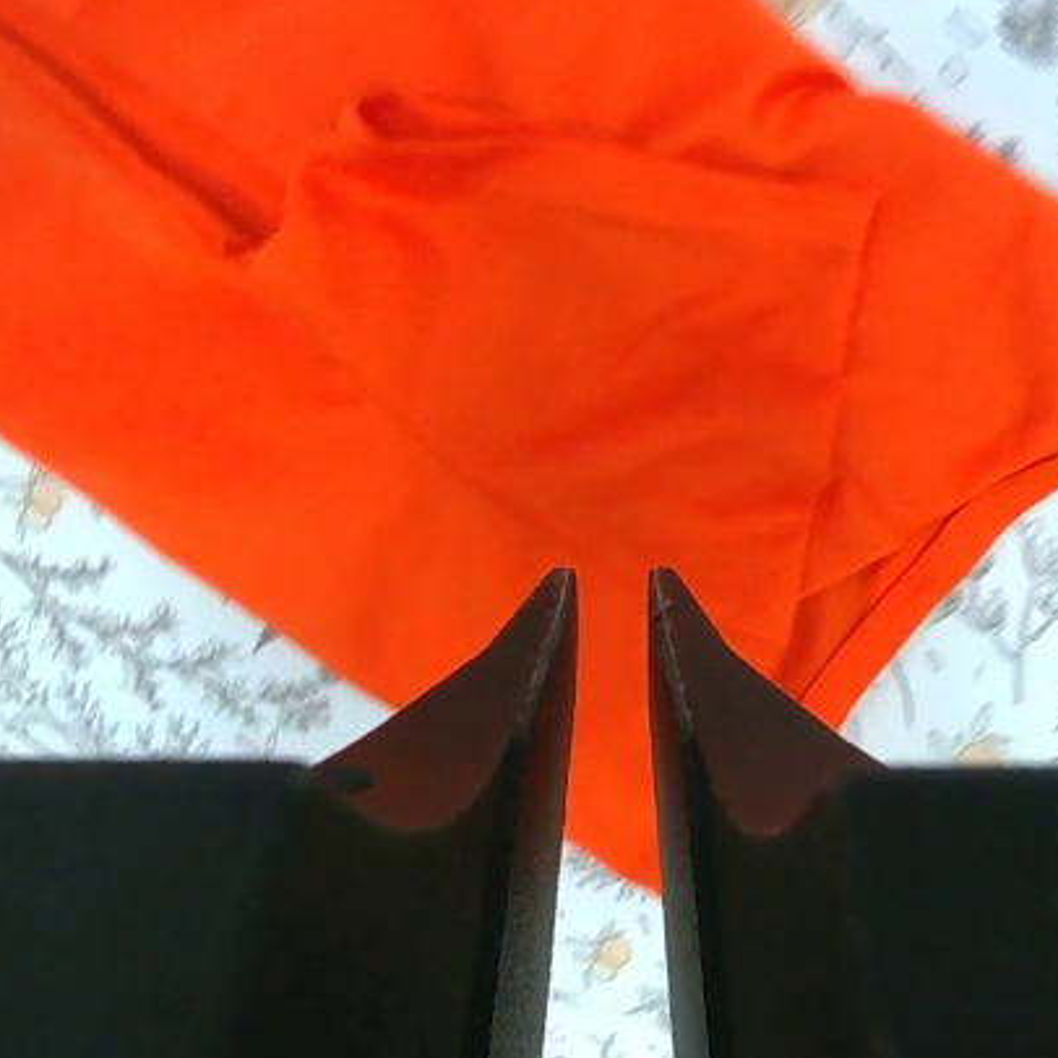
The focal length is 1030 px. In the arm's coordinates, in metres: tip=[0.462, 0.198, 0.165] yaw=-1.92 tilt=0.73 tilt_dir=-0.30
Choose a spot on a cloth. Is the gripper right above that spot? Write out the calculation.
Cloth: at (394, 295)
Spot straight below the gripper: (637, 458)
Error right in the image ≈ -0.066 m
Error up in the image ≈ 0.045 m
Image right, in the arm's axes = (cos(yaw), sin(yaw)) = (cos(-1.92), sin(-1.92)) = (-0.342, -0.940)
Image up, in the arm's axes = (-sin(yaw), cos(yaw)) = (0.940, -0.342)
Move = error right × image right + error up × image up = -0.066 × (-0.342, -0.940) + 0.045 × (0.940, -0.342) = (0.065, 0.047) m
Target = tip + move = (0.462, 0.198) + (0.065, 0.047) = (0.527, 0.245) m
Distance to move = √(0.065² + 0.047²) = 0.080 m
Lined up (within 0.02 m)? 0.080 ≥ 0.02, so no
